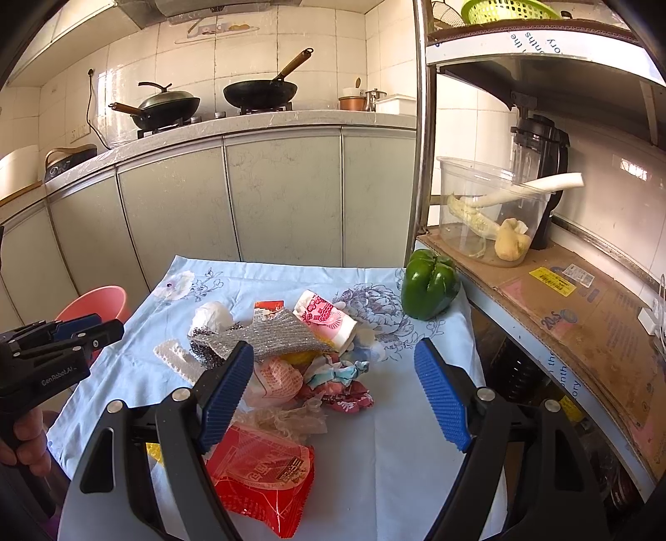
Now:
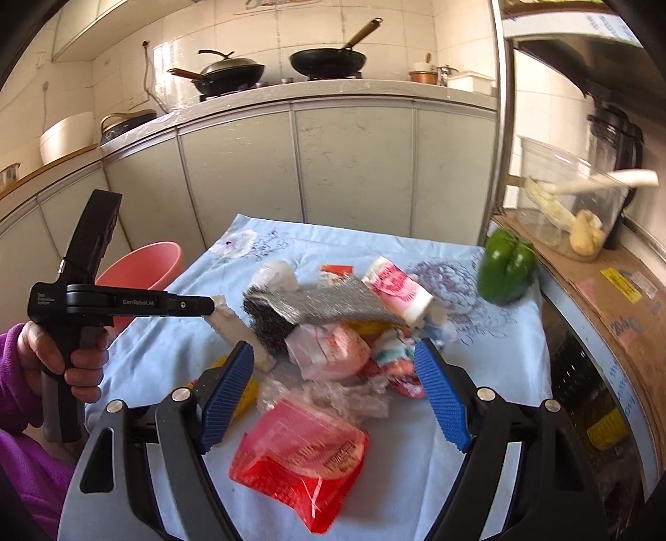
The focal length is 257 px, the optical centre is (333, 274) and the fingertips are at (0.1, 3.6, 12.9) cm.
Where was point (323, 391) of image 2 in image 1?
[266, 416]
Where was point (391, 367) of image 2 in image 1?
[322, 389]
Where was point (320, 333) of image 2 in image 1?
[257, 367]
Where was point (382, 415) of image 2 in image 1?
[321, 431]
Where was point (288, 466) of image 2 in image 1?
[248, 483]
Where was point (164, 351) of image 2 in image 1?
[123, 393]
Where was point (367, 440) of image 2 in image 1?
[312, 454]
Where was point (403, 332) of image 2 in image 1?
[331, 357]
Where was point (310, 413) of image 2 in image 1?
[258, 436]
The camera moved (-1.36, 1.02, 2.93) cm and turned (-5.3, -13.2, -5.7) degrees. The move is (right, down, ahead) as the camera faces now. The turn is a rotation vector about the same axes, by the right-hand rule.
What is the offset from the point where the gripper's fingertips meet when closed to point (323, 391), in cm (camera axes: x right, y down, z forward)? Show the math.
Same point in image 1: (266, 416)
Lens distortion: too large to triangulate
Depth by eye ≈ 17.0 cm
Right of the camera ≈ -0.7 cm
Down from the camera ≈ 8.3 cm
From the fingertips = (right, down, depth) − fingertips = (-0.7, 8.3, 17.0) − (0.1, 3.6, 12.9) = (-0.8, 4.7, 4.1) cm
Between the fingers? no
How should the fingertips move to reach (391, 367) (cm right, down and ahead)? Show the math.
Same point in image 1: (322, 389)
Lens distortion: too large to triangulate
Depth by eye ≈ 17.8 cm
Right of the camera ≈ 4.2 cm
Down from the camera ≈ 6.8 cm
From the fingertips = (right, down, depth) − fingertips = (4.2, 6.8, 17.8) − (0.1, 3.6, 12.9) = (4.1, 3.2, 4.9) cm
Between the fingers? no
